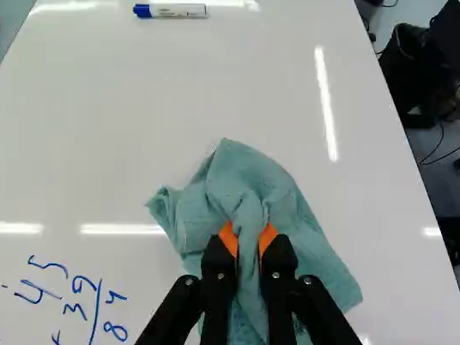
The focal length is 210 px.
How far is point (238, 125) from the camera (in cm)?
27.3
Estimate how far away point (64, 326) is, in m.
0.19
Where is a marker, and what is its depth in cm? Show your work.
Pixel: (142, 9)
Opposite edges: (133, 11), (206, 11)
Size in pixels = 206 - 133 = 73 px
Actual size: about 12.0 cm
Depth = focal length * actual size / size in pixels = 210 * 12.0 / 73 = 34.5 cm
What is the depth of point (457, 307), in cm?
20.6
